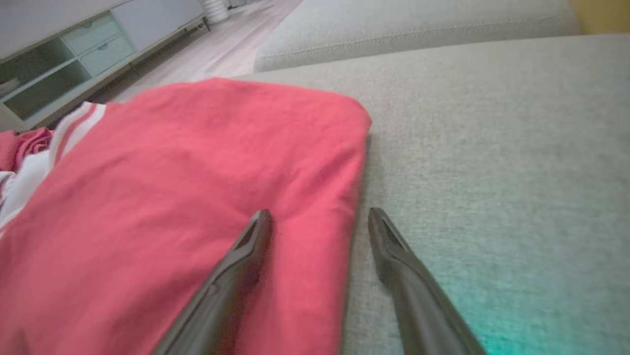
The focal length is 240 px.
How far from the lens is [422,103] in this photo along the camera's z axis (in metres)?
0.15

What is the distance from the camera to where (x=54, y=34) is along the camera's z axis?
4.647 ft

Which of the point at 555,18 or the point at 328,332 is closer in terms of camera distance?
the point at 328,332

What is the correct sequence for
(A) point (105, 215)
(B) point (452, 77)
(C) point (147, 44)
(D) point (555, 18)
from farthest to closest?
1. (C) point (147, 44)
2. (D) point (555, 18)
3. (B) point (452, 77)
4. (A) point (105, 215)

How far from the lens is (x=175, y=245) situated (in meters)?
0.09

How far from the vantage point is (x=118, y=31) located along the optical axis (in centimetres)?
177.2

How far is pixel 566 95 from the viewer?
0.12m

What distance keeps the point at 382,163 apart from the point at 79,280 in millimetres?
133

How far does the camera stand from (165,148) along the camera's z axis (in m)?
0.11

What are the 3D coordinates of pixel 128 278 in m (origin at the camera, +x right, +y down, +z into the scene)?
(-0.063, 0.027, 0.080)

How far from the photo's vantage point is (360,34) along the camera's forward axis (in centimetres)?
39.5

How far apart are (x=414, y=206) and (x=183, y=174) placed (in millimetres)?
100

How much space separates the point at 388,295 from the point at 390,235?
2.1 centimetres

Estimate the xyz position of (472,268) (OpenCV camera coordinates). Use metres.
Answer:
(0.053, 0.024, 0.081)

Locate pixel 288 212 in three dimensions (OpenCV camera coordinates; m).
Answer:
(-0.011, 0.006, 0.101)

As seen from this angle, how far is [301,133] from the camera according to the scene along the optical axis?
0.367ft

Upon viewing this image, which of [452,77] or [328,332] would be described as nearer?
[328,332]

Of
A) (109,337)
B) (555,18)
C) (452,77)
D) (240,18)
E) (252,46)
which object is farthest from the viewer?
(240,18)

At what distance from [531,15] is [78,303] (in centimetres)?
53.5

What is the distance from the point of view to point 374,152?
129 mm

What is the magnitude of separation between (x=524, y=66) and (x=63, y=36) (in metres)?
2.40

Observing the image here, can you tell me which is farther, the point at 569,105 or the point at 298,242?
the point at 569,105

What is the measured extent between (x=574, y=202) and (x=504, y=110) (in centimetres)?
6.3
